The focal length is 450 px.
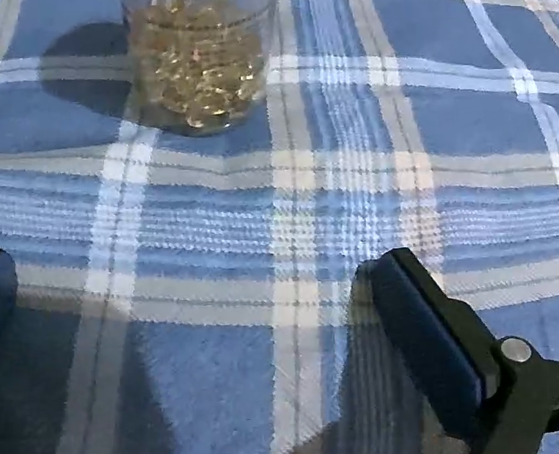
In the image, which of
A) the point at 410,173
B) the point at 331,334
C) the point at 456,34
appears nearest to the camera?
the point at 331,334

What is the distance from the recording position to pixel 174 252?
115mm

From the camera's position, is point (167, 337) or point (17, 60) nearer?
point (167, 337)

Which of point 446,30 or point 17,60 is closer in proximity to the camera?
point 17,60

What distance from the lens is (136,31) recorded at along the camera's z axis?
0.360 ft

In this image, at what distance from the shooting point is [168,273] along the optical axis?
11.3cm

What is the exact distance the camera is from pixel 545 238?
0.132 m

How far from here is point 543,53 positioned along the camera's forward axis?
18.0cm

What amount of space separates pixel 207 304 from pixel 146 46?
0.071 m

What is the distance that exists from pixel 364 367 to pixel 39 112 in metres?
0.124

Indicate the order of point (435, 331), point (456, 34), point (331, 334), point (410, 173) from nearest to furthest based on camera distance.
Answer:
point (435, 331), point (331, 334), point (410, 173), point (456, 34)

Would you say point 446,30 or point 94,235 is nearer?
point 94,235

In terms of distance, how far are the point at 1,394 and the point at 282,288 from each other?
75 millimetres

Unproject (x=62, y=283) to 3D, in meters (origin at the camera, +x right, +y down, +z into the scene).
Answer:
(-0.054, 0.016, 0.107)

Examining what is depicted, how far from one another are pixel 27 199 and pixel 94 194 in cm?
2.0

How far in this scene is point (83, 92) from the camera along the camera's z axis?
136 millimetres

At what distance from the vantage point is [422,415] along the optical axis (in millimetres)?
104

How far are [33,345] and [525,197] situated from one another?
15.3cm

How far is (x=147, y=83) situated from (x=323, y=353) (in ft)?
0.295

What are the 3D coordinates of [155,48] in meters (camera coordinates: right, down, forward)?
(-0.033, -0.048, 0.111)

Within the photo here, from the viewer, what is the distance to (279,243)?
0.396ft

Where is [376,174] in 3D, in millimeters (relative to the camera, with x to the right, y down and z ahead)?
(30, -15, 135)

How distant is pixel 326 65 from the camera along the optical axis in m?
0.154
